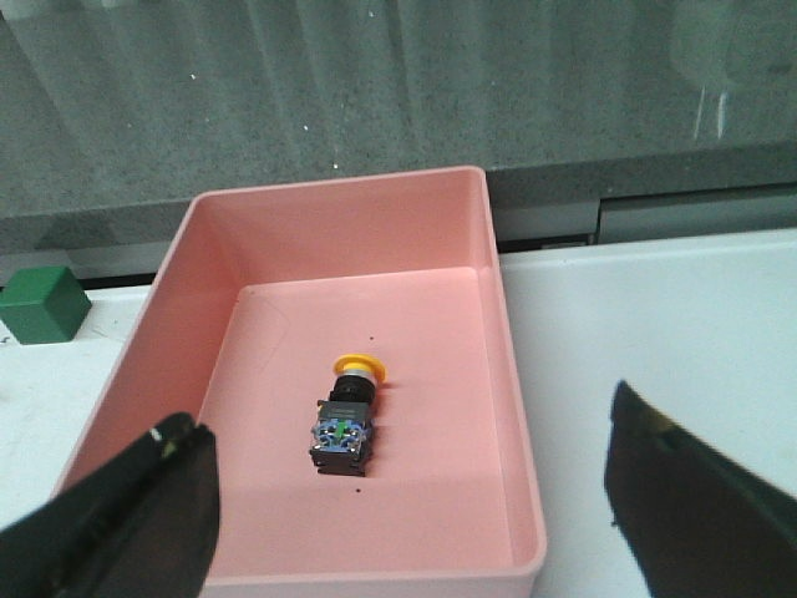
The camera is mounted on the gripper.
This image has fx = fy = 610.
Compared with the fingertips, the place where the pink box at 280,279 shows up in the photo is higher.
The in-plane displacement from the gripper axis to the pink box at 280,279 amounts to 108 millimetres to the left and 118 millimetres down.
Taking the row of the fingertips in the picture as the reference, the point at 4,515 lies below it.
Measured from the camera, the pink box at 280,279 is 550 millimetres away.
